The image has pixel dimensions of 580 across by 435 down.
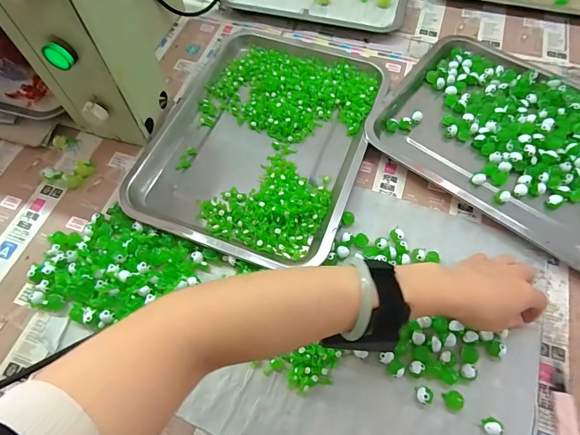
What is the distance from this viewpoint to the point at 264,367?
1.169 feet

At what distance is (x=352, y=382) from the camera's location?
1.144 ft

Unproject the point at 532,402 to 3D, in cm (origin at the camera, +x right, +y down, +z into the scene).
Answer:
(22.9, 17.5, 33.9)

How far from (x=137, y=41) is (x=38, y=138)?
20.6 cm

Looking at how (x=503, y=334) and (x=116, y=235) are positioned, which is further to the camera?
(x=116, y=235)

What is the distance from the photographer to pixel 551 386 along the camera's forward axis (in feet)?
1.13

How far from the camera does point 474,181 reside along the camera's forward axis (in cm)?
44.6

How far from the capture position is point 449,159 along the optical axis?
1.552 feet

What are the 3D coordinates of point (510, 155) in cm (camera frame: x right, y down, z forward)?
(27.4, -7.7, 44.5)

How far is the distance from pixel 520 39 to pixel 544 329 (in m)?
0.46

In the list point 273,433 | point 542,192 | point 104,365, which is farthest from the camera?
point 542,192

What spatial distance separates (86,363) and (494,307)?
296mm

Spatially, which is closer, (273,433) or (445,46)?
(273,433)

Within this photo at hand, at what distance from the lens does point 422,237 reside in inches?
16.61

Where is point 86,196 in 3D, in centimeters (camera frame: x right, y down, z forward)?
(-25.7, -2.7, 45.2)

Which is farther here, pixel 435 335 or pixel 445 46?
pixel 445 46

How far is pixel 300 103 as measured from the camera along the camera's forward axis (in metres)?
0.50

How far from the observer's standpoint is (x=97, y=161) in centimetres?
46.7

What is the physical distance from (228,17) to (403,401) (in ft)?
2.04

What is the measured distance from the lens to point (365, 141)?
458 mm

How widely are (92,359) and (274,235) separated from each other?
24.8 cm

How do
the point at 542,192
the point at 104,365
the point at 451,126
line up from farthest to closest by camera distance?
the point at 451,126, the point at 542,192, the point at 104,365

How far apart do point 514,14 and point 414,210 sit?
434 mm
